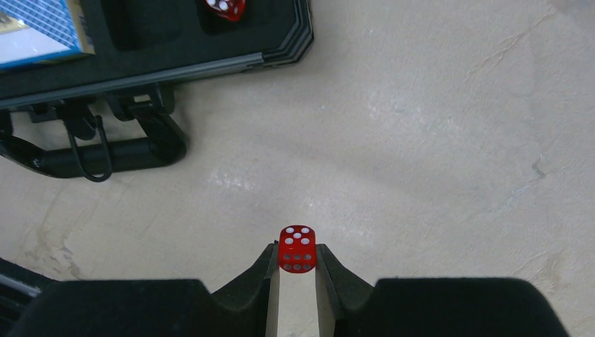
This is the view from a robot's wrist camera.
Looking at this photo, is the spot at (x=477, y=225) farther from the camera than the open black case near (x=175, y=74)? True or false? true
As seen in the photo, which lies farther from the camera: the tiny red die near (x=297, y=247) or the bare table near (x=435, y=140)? the bare table
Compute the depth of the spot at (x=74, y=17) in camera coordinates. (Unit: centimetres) 16 centimetres
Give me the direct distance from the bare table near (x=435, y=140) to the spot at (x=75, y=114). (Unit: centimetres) 24 centimetres
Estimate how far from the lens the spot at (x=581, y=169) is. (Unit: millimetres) 204 millimetres
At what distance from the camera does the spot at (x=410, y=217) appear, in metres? 0.23 metres
